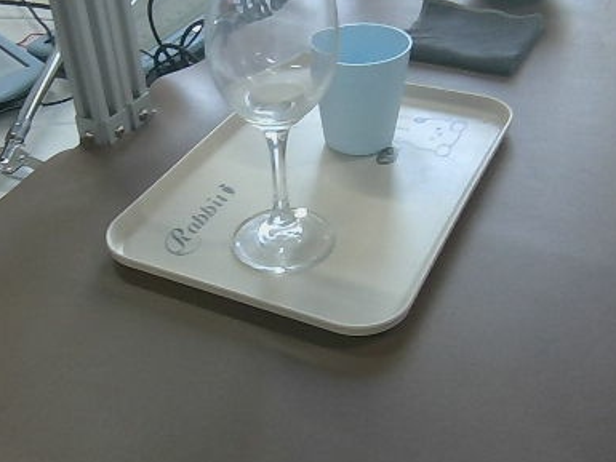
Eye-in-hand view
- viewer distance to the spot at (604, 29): 0.70 metres.
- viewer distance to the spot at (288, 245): 0.49 metres.
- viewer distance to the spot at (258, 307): 0.45 metres.
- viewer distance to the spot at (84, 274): 0.48 metres.
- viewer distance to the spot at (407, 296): 0.45 metres.
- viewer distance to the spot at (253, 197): 0.54 metres.
